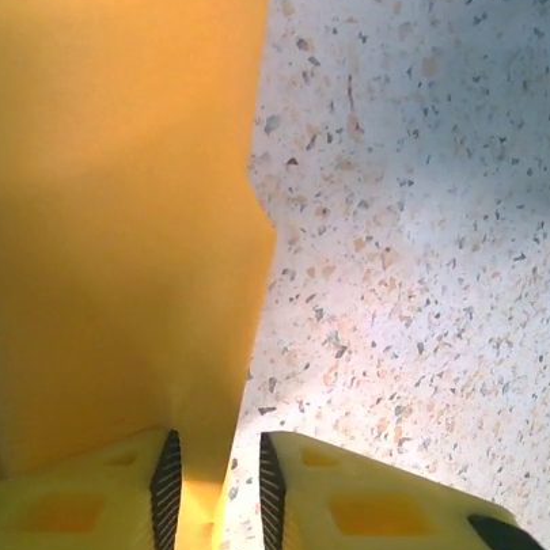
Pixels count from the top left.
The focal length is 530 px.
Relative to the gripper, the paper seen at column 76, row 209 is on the left.
